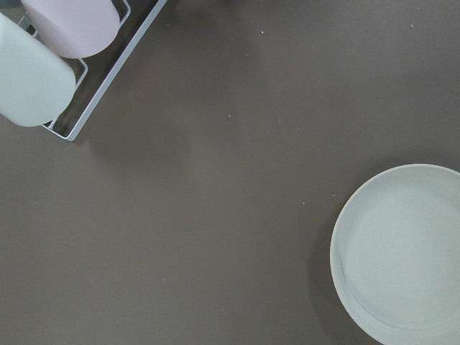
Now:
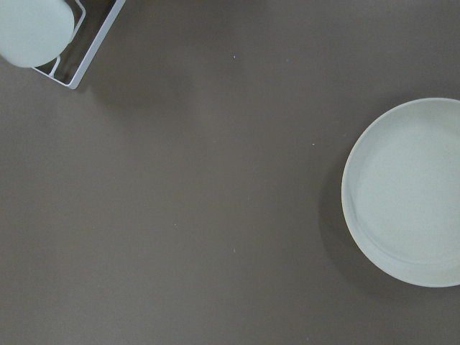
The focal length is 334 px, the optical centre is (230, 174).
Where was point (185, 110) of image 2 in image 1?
[179, 165]
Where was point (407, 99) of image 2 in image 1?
[396, 162]
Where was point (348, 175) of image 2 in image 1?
[336, 236]
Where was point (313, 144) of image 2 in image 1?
[303, 203]
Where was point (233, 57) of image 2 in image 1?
[228, 116]
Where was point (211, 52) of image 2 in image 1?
[207, 111]
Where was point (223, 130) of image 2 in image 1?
[215, 186]
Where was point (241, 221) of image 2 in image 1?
[229, 277]
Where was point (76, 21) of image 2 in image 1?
[77, 80]
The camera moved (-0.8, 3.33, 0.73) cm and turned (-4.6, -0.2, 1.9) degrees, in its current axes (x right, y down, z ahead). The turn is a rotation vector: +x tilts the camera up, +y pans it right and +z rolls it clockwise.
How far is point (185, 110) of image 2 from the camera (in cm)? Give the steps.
In image 1: (179, 165)
Lens distortion: small
With the camera's turn undone = (179, 165) rotated by (4.6, 0.2, -1.9) degrees = (179, 140)
Shift in y = 140 - 110 = 30 px
Pixels from centre = 140 - 174 = -34 px
Depth = (focal length * move down - pixels from centre * move ahead) / shift = (334 * 3.33 - (-34) * 0.73) / 30 = (1112.22 - (-24.82)) / 30 = 1137.04 / 30 = 37.9 cm
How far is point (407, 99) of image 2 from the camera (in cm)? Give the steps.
In image 1: (396, 162)
Lens distortion: small
With the camera's turn undone = (396, 162) rotated by (4.6, 0.2, -1.9) degrees = (398, 129)
Shift in y = 129 - 99 = 30 px
Pixels from centre = 129 - 174 = -45 px
Depth = (focal length * move down - pixels from centre * move ahead) / shift = (334 * 3.33 - (-45) * 0.73) / 30 = (1112.22 - (-32.85)) / 30 = 1145.07 / 30 = 38.2 cm
